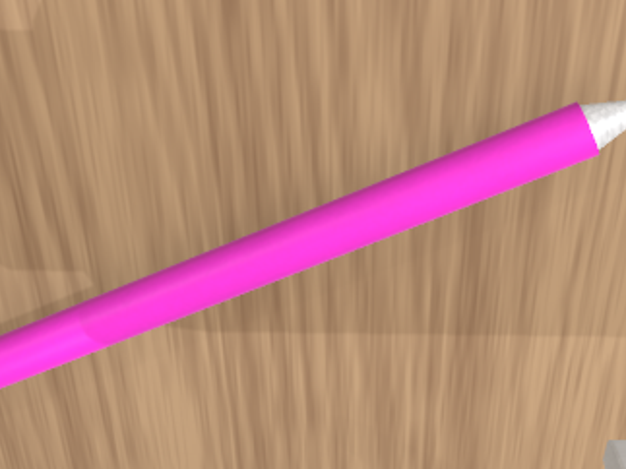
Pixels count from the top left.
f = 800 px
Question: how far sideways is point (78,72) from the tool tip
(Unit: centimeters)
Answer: 2.6 cm left

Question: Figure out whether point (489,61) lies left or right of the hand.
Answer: right

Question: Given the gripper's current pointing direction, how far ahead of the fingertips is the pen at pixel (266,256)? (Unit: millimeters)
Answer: 24 mm

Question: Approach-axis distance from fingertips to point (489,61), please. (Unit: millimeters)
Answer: 32 mm

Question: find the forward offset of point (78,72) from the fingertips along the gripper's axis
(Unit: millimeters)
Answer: 32 mm

